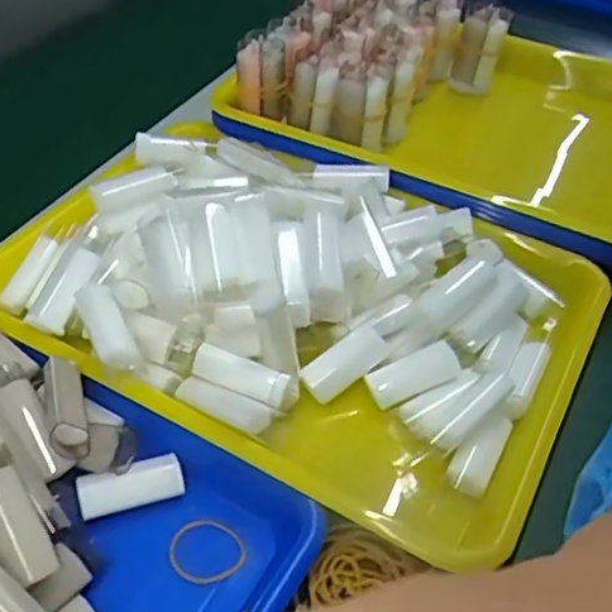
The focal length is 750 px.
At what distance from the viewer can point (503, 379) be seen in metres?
0.394

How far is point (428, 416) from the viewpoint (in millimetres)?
394

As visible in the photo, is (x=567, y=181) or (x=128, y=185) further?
(x=567, y=181)

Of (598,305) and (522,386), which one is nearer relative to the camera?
(522,386)

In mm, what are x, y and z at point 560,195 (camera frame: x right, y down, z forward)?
(268, -117, 803)

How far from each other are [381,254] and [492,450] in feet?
0.404

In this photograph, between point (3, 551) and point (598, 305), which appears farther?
point (598, 305)

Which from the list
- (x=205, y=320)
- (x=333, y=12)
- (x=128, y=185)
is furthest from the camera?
(x=333, y=12)

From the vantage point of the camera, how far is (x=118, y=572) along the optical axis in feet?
1.085

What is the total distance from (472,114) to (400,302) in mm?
301

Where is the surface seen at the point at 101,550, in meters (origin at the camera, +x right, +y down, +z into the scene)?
(-0.093, 0.111, 0.334)

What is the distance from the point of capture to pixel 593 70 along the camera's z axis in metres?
0.654

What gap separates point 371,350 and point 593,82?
39.3 cm

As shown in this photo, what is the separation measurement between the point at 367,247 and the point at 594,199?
0.456 metres

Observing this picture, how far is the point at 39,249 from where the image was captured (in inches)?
17.55

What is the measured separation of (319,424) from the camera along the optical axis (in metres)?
0.409

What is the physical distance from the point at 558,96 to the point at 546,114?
2.3 centimetres

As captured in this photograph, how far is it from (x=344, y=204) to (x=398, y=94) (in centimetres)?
12.2

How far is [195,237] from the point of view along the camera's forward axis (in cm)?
41.6

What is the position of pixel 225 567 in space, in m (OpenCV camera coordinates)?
(-0.037, 0.121, 0.343)

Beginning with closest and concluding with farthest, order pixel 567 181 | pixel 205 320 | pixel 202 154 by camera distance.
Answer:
1. pixel 205 320
2. pixel 202 154
3. pixel 567 181

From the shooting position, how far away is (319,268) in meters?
0.411

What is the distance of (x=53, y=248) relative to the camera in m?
0.445
